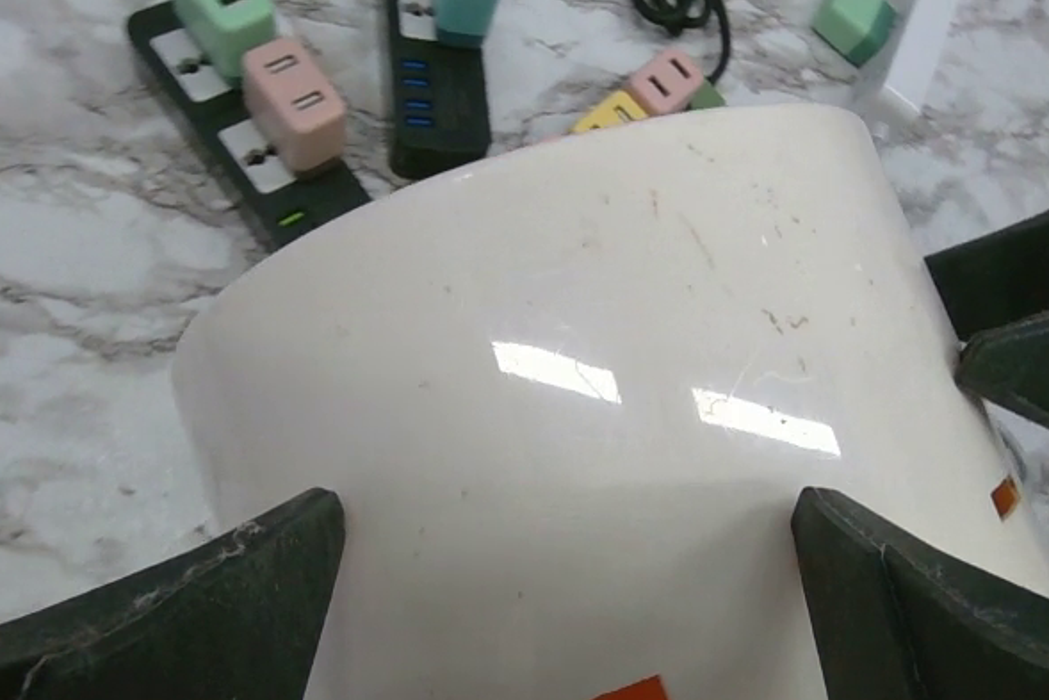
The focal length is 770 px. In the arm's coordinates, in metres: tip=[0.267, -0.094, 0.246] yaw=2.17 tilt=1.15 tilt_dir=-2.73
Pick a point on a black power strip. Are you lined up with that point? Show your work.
Black power strip: at (439, 88)
Where the gripper would land if lowered vertically: (574, 505)
Gap right in the image ≈ 0.000 m
Gap up in the image ≈ 0.232 m
Image right, in the arm's axes = (cos(yaw), sin(yaw)) = (cos(2.17), sin(2.17)) = (-0.564, 0.826)
Image up, in the arm's axes = (-sin(yaw), cos(yaw)) = (-0.826, -0.564)
Move = gap right × image right + gap up × image up = 0.000 × (-0.564, 0.826) + 0.232 × (-0.826, -0.564) = (-0.192, -0.131) m
Goal = tip + move = (0.267, -0.094) + (-0.192, -0.131) = (0.075, -0.225) m
Length of the move = √((-0.192)² + (-0.131)²) = 0.232 m
Lined up (within 0.02 m)? 0.232 ≥ 0.02, so no
